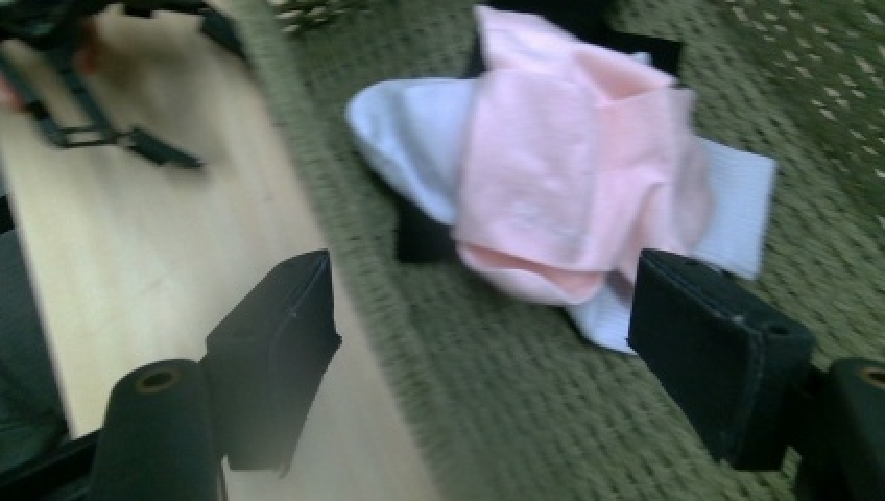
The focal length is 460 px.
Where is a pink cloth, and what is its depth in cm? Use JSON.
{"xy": [585, 180], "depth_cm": 21.0}
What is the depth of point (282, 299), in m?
0.077
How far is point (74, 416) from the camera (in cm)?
25.2
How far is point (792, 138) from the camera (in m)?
0.250
